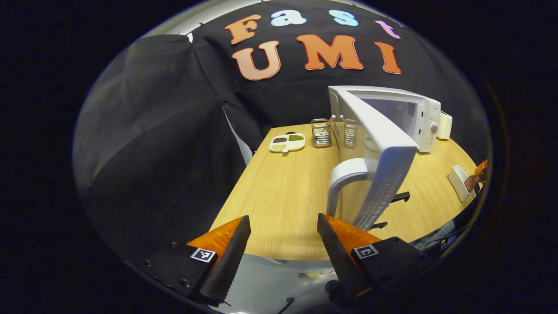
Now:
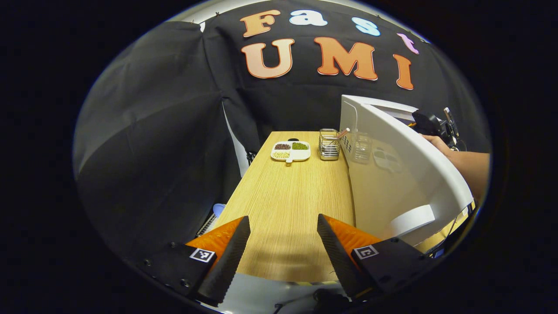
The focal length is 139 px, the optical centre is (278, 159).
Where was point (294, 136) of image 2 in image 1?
[291, 130]
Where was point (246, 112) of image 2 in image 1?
[246, 113]
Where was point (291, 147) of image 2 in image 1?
[287, 139]
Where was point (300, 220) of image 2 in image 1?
[295, 200]
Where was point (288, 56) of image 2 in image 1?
[276, 57]
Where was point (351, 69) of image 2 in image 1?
[336, 62]
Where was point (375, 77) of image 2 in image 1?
[361, 66]
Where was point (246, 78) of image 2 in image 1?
[241, 81]
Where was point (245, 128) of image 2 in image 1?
[247, 128]
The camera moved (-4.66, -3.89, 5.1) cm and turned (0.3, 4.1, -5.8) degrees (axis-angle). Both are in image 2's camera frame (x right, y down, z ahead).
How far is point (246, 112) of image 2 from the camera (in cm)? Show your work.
Match in image 1: (246, 113)
Lens distortion: too large to triangulate
Depth ~ 92.6 cm
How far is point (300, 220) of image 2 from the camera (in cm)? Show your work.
Match in image 1: (295, 200)
Lens distortion: too large to triangulate
Depth ~ 30.0 cm
